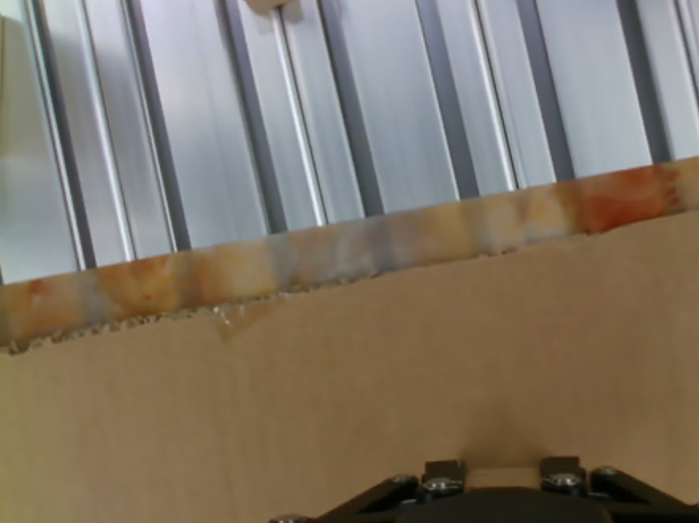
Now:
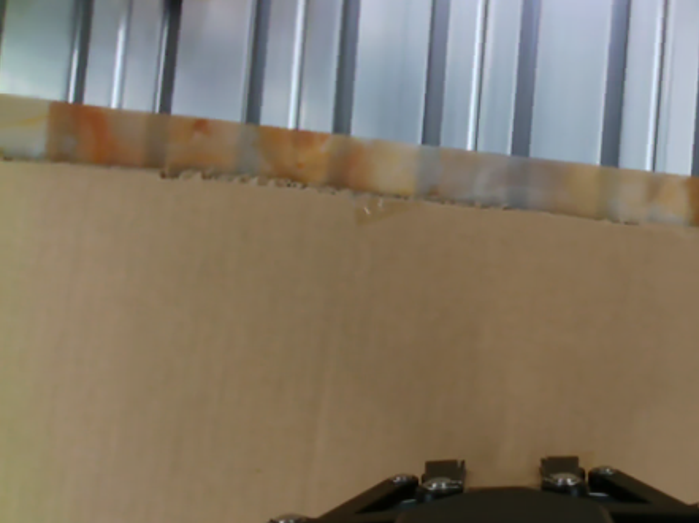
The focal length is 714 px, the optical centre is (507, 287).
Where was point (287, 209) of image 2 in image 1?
[147, 348]
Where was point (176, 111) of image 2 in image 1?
[8, 280]
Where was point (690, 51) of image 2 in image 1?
[516, 51]
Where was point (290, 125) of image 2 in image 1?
[128, 256]
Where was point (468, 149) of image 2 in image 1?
[318, 223]
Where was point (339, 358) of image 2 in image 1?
[248, 486]
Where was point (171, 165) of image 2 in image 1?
[18, 338]
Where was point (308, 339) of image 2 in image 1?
[209, 476]
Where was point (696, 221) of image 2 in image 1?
[575, 228]
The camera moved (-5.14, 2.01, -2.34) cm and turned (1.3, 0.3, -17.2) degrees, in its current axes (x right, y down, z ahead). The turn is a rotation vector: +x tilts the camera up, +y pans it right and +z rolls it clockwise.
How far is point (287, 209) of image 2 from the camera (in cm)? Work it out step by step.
In image 1: (147, 348)
Lens distortion: small
Corrected for the turn = (147, 348) rotated by (-1.3, -0.3, 17.2) degrees = (138, 254)
Shift in x = 138 - 287 = -149 px
Pixels from centre = 138 - 507 = -369 px
Depth = (focal length * move right - pixels from centre * move ahead) / shift = (714 * (-5.14) - (-369) * (-2.34)) / (-149) = (-3669.96 - 863.46) / (-149) = -4533.42 / (-149) = 30.4 cm
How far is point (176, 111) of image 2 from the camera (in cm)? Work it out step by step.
In image 1: (8, 280)
Lens distortion: small
Corrected for the turn = (8, 280) rotated by (-1.3, -0.3, 17.2) degrees = (26, 148)
Shift in x = 26 - 176 = -150 px
Pixels from centre = 26 - 507 = -481 px
Depth = (focal length * move right - pixels from centre * move ahead) / shift = (714 * (-5.14) - (-481) * (-2.34)) / (-150) = (-3669.96 - 1125.54) / (-150) = -4795.5 / (-150) = 32.0 cm
